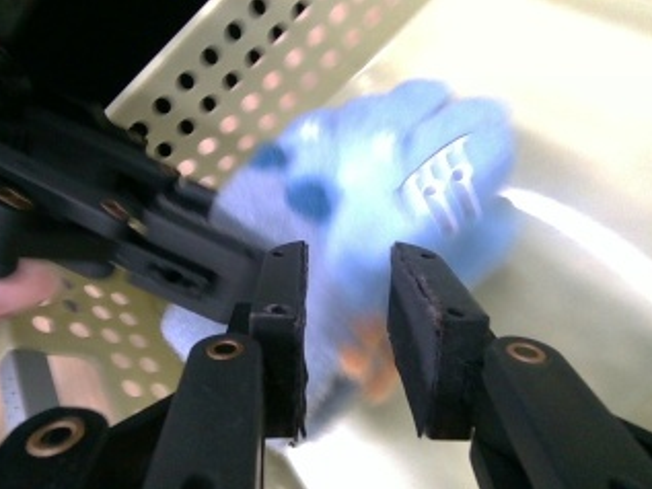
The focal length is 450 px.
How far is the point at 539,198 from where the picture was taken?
0.180 meters

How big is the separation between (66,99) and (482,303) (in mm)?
167

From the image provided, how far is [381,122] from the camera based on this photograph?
132 millimetres

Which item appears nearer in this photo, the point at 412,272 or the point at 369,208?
the point at 412,272

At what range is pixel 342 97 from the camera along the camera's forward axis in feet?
0.787

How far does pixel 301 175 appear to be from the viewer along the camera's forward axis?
0.133 metres

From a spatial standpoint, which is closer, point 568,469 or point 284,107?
point 568,469

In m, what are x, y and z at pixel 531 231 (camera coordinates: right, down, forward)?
(0.079, -0.005, 0.177)

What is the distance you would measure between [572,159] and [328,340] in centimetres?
12.9

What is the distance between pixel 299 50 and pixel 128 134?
0.100m

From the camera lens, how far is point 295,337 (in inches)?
2.63

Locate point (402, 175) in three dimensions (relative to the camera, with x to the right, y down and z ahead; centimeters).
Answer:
(2.1, -1.9, 12.4)

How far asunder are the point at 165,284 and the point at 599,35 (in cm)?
20.4

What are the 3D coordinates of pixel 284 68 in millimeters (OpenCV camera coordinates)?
(-20, -85, 215)

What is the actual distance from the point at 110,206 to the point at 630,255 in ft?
0.549

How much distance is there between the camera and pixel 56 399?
0.499 feet

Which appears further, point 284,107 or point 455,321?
point 284,107

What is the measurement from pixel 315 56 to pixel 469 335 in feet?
0.614

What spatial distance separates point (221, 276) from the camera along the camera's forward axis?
0.118 metres

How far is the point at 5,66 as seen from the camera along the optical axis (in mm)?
130

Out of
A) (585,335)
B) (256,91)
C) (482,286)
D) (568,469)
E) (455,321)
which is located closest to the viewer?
(568,469)

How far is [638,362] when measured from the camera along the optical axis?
0.481 ft

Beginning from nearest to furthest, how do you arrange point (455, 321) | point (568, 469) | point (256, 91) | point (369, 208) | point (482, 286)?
point (568, 469)
point (455, 321)
point (369, 208)
point (482, 286)
point (256, 91)
